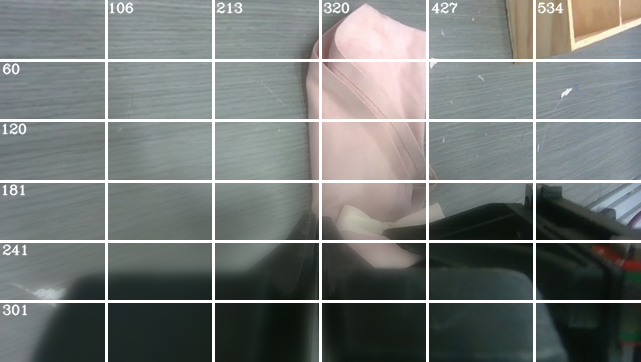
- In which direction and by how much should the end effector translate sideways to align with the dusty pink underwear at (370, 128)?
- right by 3.6 cm
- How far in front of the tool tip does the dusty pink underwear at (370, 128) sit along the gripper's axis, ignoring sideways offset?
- about 8.5 cm
